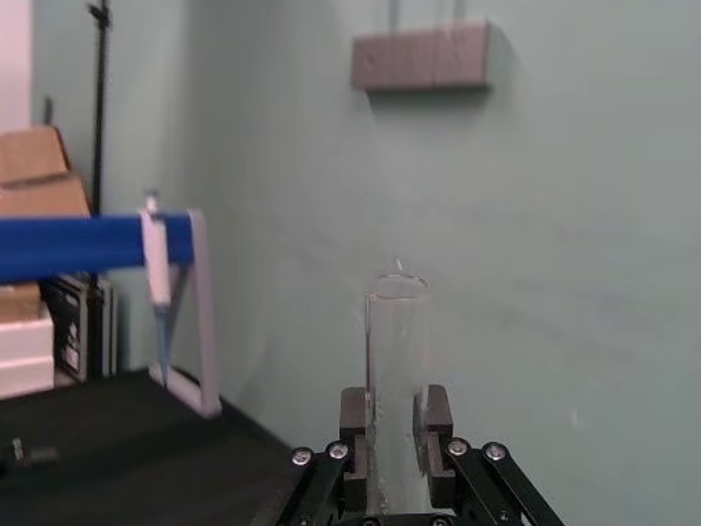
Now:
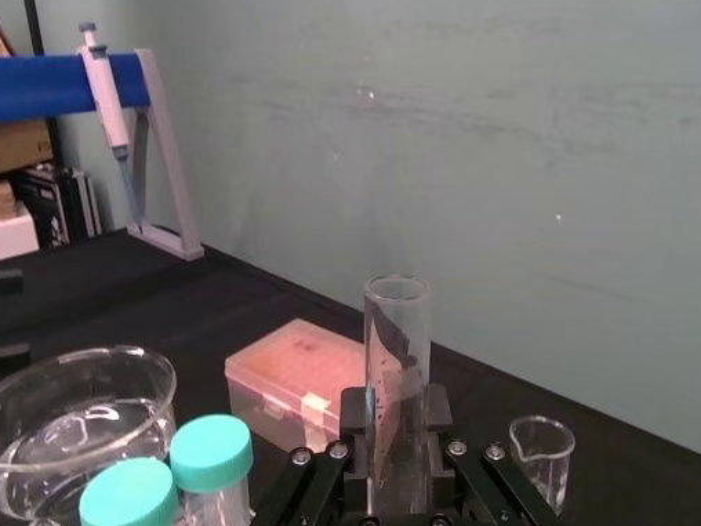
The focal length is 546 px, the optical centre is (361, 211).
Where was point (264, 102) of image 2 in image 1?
[295, 252]
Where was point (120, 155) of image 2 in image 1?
[160, 312]
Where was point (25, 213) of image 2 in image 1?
[46, 315]
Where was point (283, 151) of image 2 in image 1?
[308, 300]
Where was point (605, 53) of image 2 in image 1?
[623, 268]
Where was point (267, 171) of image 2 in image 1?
[289, 317]
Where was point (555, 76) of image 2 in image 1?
[575, 281]
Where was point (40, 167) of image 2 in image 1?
[71, 274]
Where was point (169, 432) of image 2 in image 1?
out of view
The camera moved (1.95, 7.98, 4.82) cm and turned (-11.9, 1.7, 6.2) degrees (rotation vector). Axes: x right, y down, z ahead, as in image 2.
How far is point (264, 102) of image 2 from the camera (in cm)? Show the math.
In image 1: (295, 252)
Lens distortion: small
Without the rotation = (295, 252) rotated by (11.9, -1.7, -6.2) degrees = (277, 146)
Disparity in y = 146 − 102 = 44 px
Pixels from centre = 146 − 211 = -65 px
Depth = (focal length × move down − pixels from centre × move ahead) ÷ disparity = (546 × 7.98 − (-65) × 4.82) ÷ 44 = (4357.08 − (-313.3)) ÷ 44 = 4670.38 ÷ 44 = 106.1 cm
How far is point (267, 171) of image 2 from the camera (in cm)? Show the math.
In image 1: (289, 317)
Lens distortion: small
Without the rotation = (289, 317) rotated by (11.9, -1.7, -6.2) degrees = (280, 211)
Disparity in y = 211 − 171 = 40 px
Pixels from centre = 211 − 211 = 0 px
Depth = (focal length × move down − pixels from centre × move ahead) ÷ disparity = (546 × 7.98 − 0 × 4.82) ÷ 40 = (4357.08 − 0) ÷ 40 = 4357.08 ÷ 40 = 108.9 cm
